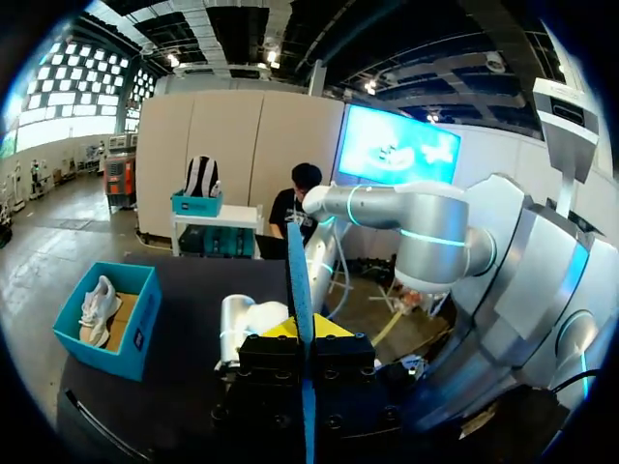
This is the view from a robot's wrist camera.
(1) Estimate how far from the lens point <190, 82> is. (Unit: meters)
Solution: 4.32 metres.
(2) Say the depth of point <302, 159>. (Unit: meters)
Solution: 1.90 metres.
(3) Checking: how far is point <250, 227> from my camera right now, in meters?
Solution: 1.59 metres.
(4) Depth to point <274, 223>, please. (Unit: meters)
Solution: 1.69 metres.
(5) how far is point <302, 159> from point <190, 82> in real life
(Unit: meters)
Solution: 6.09 metres.
